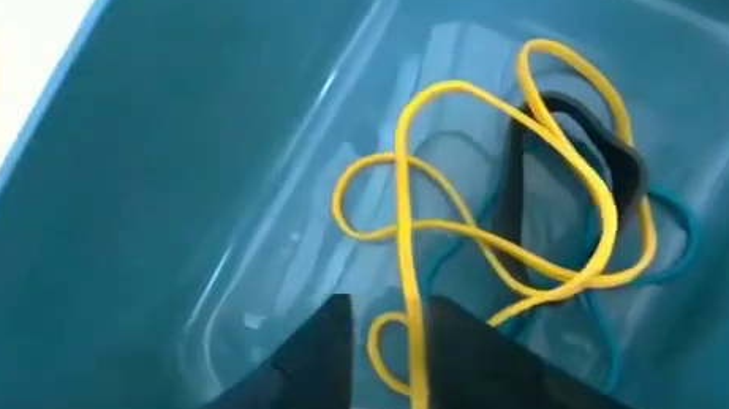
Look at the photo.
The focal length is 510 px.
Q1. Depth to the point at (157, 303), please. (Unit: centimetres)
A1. It's about 13.9 centimetres away.

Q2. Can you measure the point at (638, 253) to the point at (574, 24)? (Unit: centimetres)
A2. Straight line: 6.7 centimetres.

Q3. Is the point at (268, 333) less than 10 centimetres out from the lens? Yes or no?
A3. no

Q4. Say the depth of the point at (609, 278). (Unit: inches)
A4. I'd estimate 4.7 inches.

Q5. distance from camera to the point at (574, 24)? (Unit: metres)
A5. Its depth is about 0.153 metres.

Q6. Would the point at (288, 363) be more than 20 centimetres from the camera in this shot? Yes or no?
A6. no

